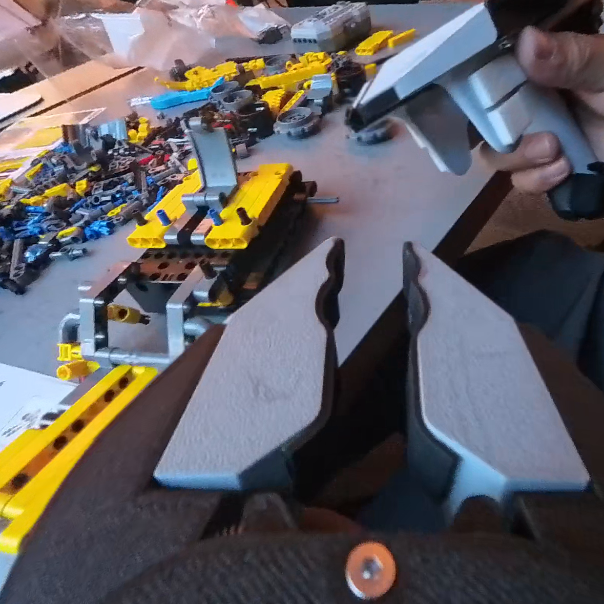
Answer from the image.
How far is the grey table at (389,185) from me, looking through this camera?
=> 26.7 cm
Give me the direct distance from pixel (37,383) to the grey table at (389,185).
=> 22.3 cm
Pixel (399,467): more than 9 cm from the lens or not?
=> yes
depth from camera for pixel (439,300)
=> 9.7 cm
How far away from the viewer does pixel (113,295) sit?
=> 21.5 cm
the depth at pixel (201,370)?
=> 8.8 cm
What's the distance to pixel (37,383) from the camera position?
=> 23.3 cm
Please give distance of pixel (379,76) from pixel (432,244).
=> 9.4 cm
